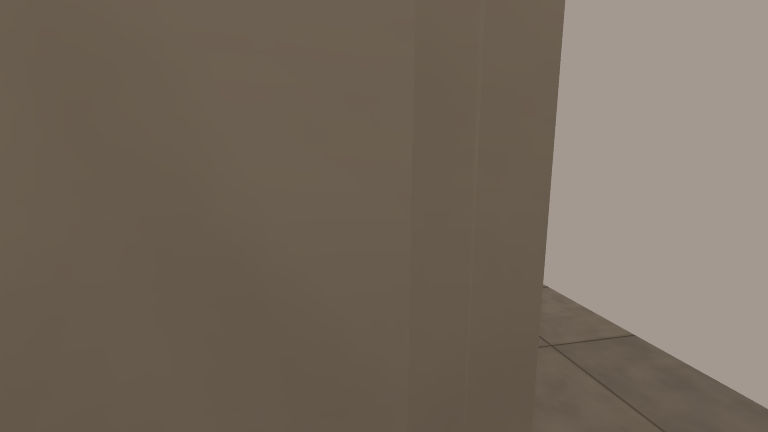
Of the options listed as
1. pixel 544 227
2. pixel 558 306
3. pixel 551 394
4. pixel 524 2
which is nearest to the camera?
pixel 524 2

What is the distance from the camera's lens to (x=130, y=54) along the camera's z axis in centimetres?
19.7

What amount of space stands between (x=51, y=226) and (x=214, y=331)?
3.61 inches

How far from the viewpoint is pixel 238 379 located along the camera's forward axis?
0.237 m

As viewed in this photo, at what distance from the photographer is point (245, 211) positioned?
0.222 metres

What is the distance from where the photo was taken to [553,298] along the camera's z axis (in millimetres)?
1092

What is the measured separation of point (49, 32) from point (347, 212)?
0.516 ft

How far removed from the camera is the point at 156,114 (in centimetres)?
20.4

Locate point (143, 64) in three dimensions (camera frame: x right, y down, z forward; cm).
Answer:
(-11.2, -7.1, 19.9)

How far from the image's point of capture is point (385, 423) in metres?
0.265

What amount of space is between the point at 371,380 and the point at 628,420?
55.3 centimetres

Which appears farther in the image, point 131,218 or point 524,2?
point 524,2

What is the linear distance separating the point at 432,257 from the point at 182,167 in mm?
144

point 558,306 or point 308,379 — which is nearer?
point 308,379

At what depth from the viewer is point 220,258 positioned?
223mm

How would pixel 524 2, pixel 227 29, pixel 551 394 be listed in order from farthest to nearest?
pixel 551 394, pixel 524 2, pixel 227 29

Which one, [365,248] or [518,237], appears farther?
[518,237]

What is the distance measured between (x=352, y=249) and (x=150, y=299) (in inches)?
4.21

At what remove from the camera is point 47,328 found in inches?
8.23

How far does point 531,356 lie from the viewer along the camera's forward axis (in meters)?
0.282

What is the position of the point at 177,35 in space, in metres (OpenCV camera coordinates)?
(-0.097, -0.085, 0.200)

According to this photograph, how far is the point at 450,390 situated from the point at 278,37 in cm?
23.0

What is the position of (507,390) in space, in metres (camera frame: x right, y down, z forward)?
(0.082, 0.116, 0.283)
